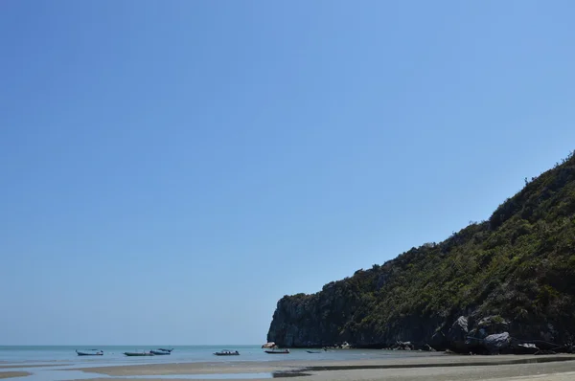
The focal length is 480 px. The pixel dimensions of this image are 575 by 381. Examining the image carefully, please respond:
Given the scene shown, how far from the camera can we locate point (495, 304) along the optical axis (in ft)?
220

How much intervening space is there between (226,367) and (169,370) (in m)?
7.51

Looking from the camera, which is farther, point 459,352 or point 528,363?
point 459,352

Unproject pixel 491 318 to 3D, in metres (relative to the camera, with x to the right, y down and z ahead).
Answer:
(27.07, 17.01, 64.12)

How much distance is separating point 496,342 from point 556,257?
13801 millimetres

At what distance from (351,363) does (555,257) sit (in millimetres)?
30680

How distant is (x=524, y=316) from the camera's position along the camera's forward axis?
59.1 metres

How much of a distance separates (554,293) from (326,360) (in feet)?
95.4

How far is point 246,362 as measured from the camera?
64.6 metres

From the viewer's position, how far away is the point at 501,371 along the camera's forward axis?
32.8 metres

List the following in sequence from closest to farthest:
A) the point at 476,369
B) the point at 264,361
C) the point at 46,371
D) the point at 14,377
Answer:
the point at 476,369, the point at 14,377, the point at 46,371, the point at 264,361

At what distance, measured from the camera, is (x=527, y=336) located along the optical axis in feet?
189

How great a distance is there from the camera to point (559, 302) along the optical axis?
2235 inches

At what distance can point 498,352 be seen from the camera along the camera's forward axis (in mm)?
57375

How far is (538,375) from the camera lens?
28.1 metres

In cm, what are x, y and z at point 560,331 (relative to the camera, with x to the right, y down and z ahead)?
(3105, 1610, 5494)

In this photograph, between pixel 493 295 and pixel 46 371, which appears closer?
pixel 46 371

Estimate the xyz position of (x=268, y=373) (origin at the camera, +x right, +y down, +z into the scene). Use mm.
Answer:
(-1639, 16100, 42312)

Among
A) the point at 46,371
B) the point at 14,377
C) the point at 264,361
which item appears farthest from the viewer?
the point at 264,361

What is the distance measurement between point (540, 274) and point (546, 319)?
7287mm

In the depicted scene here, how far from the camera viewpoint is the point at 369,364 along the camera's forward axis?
161 ft

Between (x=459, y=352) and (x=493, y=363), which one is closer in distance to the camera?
(x=493, y=363)

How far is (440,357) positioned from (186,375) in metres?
30.7
